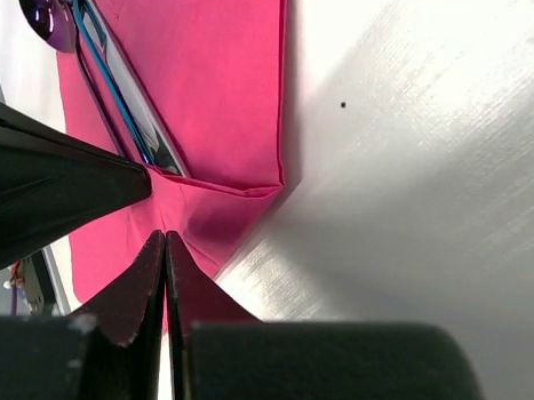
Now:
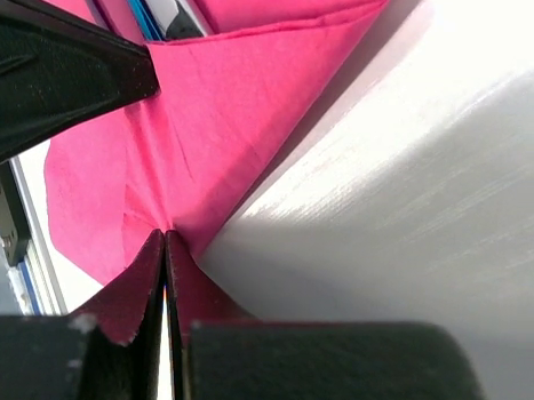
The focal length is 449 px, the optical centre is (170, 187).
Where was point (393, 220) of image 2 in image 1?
[313, 287]
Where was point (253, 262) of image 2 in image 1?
hidden
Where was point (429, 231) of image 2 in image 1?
[332, 294]
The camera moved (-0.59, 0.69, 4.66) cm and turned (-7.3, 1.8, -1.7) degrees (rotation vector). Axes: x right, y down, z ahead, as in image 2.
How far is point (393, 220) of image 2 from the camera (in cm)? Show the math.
In image 1: (313, 287)
Lens distortion: small
Without the rotation = (313, 287) rotated by (7.3, -1.8, 1.7) degrees = (293, 232)
Shift in x = 293 − 393 = -100 px
Pixels from centre = 293 − 170 = 123 px
Depth = (focal length × move right − pixels from centre × move ahead) / shift = (449 × (-0.59) − 123 × 4.66) / (-100) = (-264.91 − 573.18) / (-100) = -838.09 / (-100) = 8.4 cm
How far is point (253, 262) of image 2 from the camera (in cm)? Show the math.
In image 1: hidden, so can't triangulate
Depth ≈ 11.9 cm
